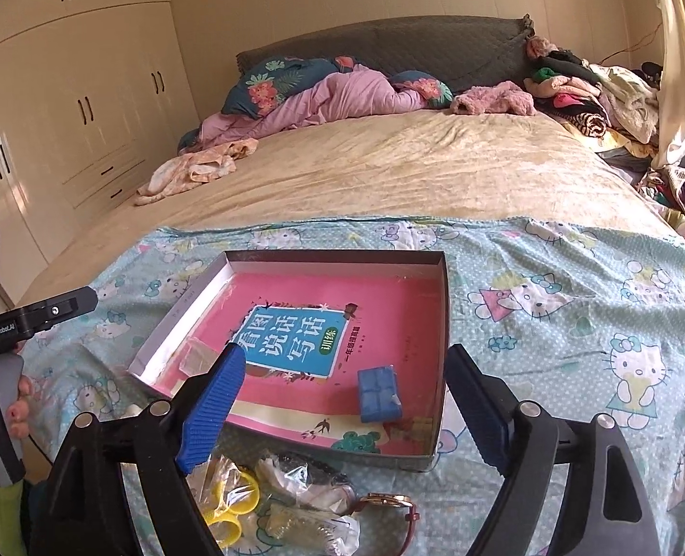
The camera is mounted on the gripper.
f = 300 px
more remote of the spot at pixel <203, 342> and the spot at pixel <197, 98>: spot at pixel <197, 98>
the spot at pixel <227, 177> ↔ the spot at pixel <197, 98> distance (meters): 2.241
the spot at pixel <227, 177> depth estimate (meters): 0.891
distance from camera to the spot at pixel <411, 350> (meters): 0.266
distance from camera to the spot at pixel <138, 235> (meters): 0.673
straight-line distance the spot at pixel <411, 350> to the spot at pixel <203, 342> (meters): 0.233
